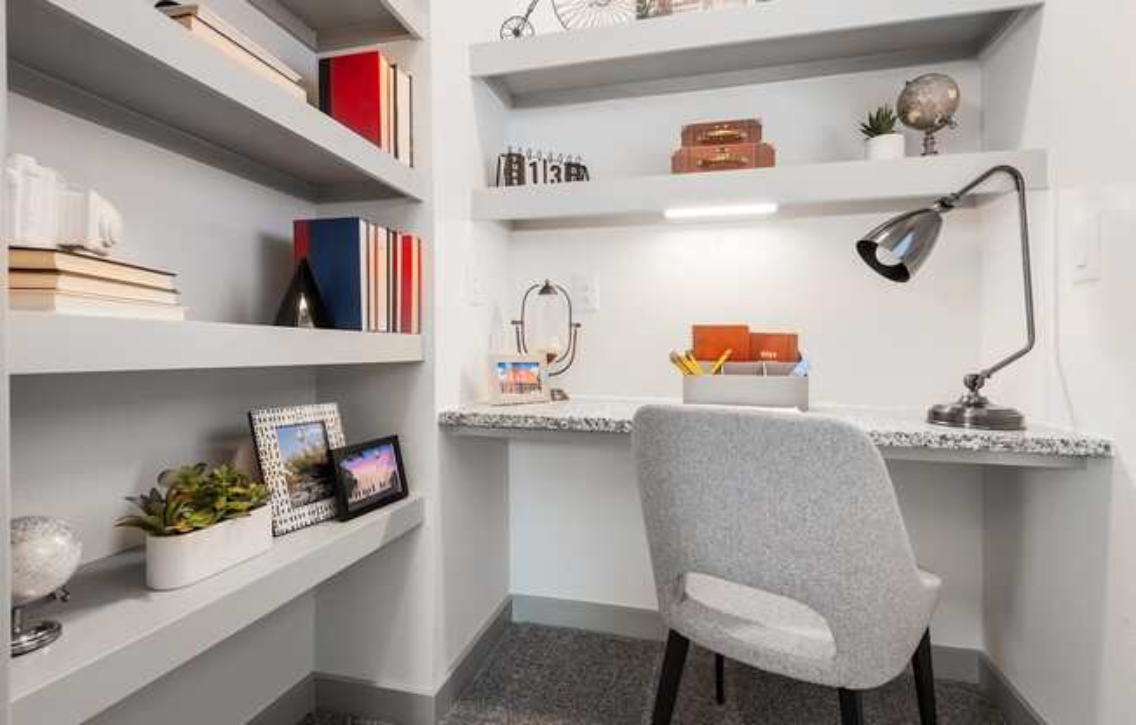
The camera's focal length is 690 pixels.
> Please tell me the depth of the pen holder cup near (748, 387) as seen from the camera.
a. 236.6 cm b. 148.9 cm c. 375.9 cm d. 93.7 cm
b
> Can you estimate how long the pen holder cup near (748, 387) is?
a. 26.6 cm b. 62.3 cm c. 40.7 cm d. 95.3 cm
a
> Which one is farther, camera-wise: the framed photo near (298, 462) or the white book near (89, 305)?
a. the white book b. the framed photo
b
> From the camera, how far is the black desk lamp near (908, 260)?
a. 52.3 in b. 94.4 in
a
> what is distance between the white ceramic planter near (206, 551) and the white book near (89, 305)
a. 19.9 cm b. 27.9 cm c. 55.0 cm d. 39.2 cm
d
